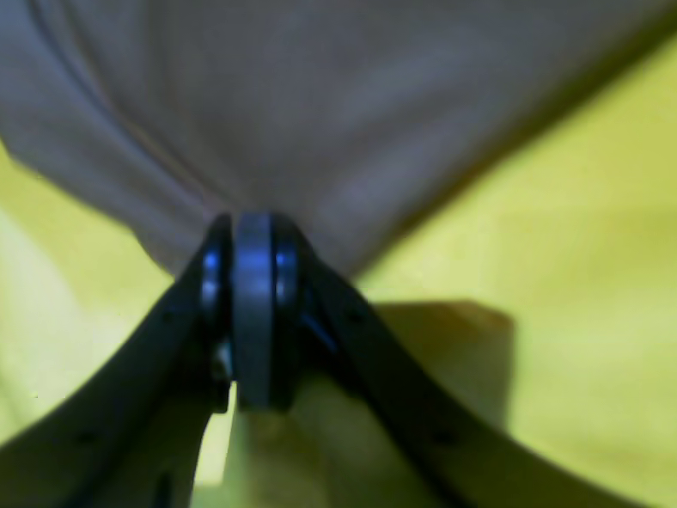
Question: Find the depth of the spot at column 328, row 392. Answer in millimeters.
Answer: 82 mm

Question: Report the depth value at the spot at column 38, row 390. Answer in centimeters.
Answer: 13.6 cm

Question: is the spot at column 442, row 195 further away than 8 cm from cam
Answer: yes

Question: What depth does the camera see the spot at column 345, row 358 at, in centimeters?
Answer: 7.5 cm

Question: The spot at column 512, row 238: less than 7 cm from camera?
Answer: no

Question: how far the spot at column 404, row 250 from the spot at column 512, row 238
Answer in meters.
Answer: 0.026 m

